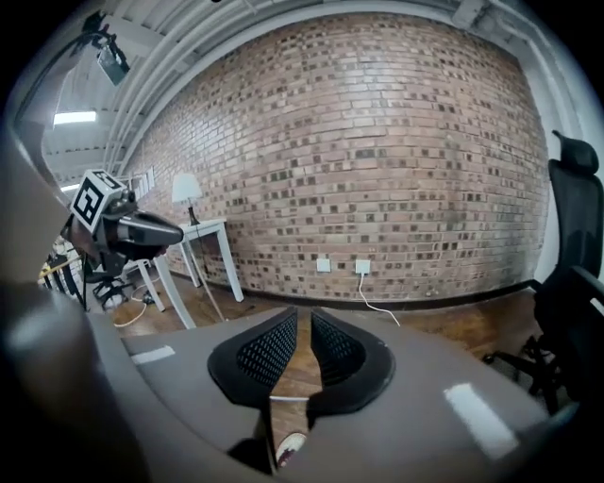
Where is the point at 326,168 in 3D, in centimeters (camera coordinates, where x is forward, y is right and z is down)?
(76.3, 12.9, -40.3)

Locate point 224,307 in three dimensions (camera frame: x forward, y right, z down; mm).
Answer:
(1119, -718, 620)

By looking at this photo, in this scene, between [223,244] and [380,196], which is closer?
[380,196]

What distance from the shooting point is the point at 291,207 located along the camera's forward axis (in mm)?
891

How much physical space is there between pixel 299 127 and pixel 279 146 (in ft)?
0.548

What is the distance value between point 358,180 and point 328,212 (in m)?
0.249

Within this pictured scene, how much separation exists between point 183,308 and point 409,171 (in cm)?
155.1

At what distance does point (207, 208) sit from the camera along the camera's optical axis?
111.3 centimetres

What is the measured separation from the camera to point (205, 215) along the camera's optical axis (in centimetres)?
114.2

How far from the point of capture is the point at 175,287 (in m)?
0.646

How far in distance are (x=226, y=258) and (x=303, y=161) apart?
36.33 inches

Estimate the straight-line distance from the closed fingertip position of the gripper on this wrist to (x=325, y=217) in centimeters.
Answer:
77.5

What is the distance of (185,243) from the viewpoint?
1.325 metres

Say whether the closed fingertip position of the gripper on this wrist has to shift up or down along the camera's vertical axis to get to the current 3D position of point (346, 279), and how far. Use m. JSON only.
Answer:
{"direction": "down", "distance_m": 0.227}

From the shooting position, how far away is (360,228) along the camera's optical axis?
2.646ft

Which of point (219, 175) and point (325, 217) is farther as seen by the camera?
point (219, 175)

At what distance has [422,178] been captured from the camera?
0.621 metres

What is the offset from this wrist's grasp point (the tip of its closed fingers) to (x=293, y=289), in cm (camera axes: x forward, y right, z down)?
(96.9, -6.8, 34.3)

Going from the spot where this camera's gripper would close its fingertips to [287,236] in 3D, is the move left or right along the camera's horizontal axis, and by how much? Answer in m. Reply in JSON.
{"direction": "left", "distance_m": 0.103}

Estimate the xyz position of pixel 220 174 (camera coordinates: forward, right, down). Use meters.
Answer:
(0.972, -0.653, -0.508)

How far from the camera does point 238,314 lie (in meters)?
1.034

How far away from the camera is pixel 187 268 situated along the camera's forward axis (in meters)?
1.510

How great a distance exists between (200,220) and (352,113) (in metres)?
1.470

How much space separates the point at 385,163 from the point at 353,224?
1.269ft

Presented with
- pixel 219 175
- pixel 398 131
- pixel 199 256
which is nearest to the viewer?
pixel 398 131

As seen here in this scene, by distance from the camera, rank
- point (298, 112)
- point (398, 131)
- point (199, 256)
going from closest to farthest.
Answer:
point (398, 131)
point (298, 112)
point (199, 256)

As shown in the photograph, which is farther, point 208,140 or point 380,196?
point 208,140
